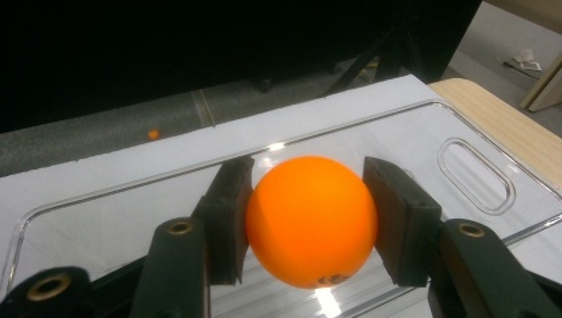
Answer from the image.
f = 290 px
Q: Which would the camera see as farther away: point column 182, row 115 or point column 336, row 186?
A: point column 182, row 115
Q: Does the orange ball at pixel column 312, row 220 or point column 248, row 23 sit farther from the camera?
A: point column 248, row 23
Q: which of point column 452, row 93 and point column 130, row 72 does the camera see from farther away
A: point column 130, row 72
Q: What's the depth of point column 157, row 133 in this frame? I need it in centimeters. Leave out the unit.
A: 120.6
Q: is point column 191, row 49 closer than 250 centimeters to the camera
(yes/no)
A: yes
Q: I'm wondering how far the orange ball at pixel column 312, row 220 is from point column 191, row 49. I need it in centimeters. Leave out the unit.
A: 112.4
